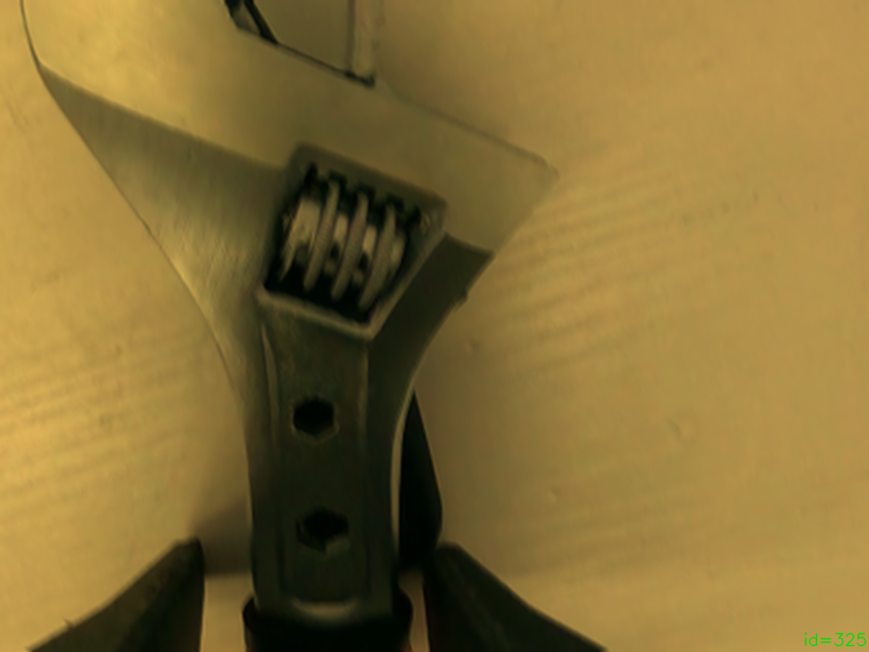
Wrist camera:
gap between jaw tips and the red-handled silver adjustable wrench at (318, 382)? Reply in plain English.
The separation between the fingertips and the red-handled silver adjustable wrench at (318, 382) measures 4.7 centimetres.
